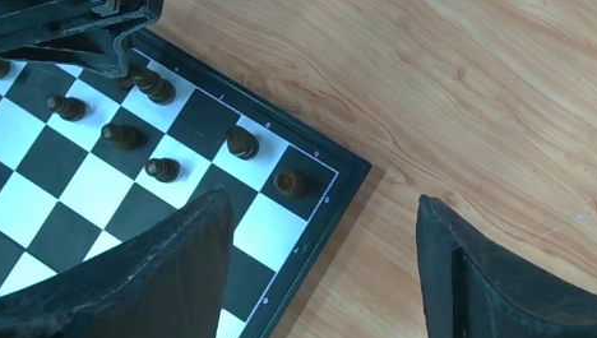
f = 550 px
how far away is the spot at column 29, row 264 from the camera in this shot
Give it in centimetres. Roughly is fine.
36
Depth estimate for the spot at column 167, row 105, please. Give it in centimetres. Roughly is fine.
36
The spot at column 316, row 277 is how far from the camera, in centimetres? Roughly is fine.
36
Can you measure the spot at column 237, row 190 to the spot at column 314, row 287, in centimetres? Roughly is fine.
8
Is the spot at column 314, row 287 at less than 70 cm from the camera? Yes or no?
yes
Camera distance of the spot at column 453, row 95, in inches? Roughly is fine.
14
